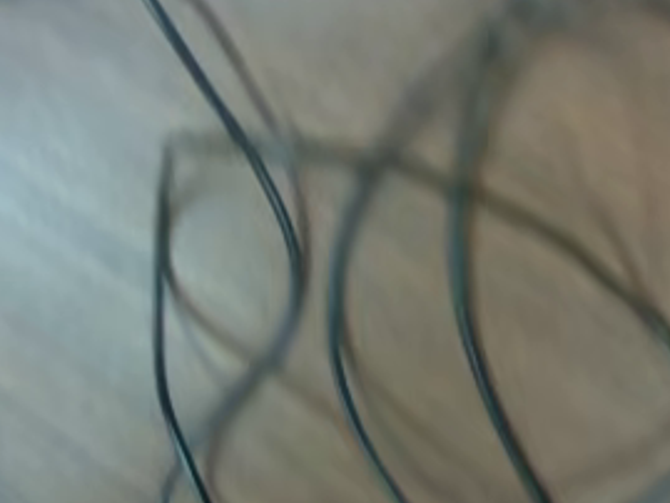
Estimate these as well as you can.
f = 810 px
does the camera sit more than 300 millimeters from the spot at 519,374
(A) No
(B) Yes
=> (A) No
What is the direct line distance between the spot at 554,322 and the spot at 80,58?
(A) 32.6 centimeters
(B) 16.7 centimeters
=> (B) 16.7 centimeters
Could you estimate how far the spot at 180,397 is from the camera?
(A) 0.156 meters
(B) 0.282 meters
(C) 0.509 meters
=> (B) 0.282 meters
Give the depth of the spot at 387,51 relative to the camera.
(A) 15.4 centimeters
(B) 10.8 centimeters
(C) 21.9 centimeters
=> (C) 21.9 centimeters
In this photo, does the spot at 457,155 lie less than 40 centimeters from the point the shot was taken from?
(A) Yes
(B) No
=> (A) Yes
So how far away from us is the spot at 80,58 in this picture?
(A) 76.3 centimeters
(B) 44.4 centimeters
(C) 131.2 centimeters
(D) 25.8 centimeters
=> (D) 25.8 centimeters
